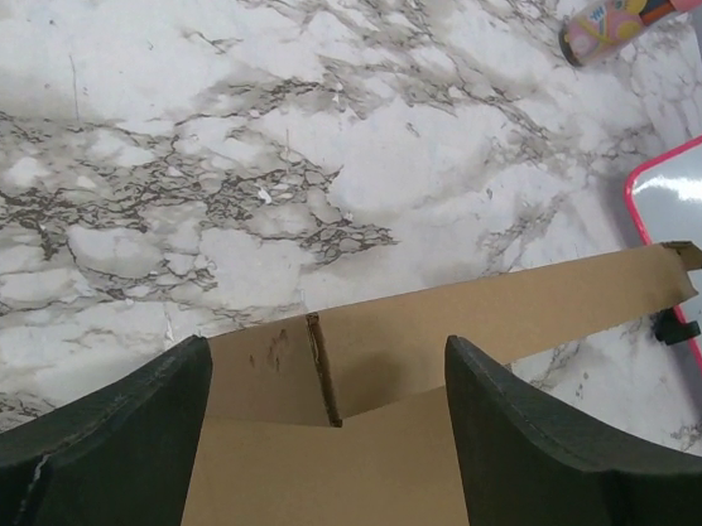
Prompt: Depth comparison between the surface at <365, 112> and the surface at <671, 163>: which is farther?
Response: The surface at <671, 163>.

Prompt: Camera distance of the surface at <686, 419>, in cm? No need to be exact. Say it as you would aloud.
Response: Fifty-one centimetres.

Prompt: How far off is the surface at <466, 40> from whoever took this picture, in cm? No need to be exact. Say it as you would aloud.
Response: Forty-three centimetres.

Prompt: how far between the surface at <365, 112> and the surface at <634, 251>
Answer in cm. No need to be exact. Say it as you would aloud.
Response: Eighteen centimetres.

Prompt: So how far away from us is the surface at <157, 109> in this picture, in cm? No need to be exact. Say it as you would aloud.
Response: Twenty-seven centimetres.

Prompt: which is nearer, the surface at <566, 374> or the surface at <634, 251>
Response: The surface at <634, 251>.

